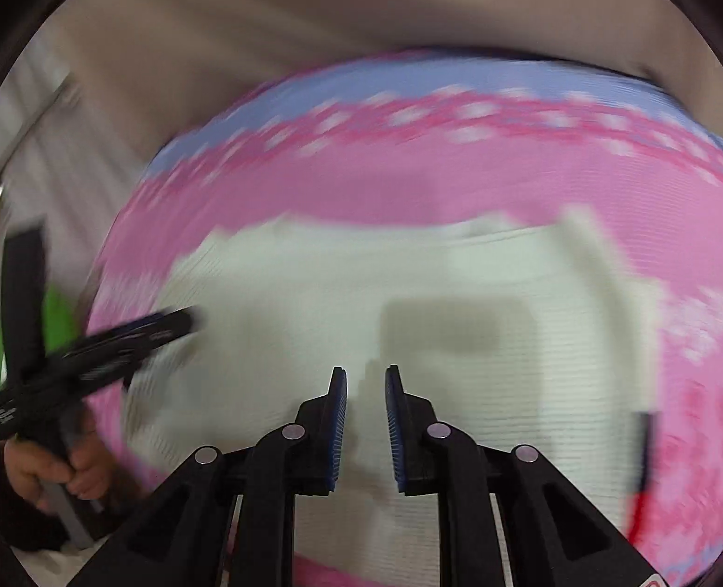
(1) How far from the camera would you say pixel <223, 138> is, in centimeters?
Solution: 48.9
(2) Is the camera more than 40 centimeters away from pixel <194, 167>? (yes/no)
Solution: yes
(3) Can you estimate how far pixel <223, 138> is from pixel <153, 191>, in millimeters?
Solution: 238
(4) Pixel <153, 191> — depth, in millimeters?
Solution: 540
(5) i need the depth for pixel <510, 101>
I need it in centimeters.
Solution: 28.6
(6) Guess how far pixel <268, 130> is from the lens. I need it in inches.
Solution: 16.8
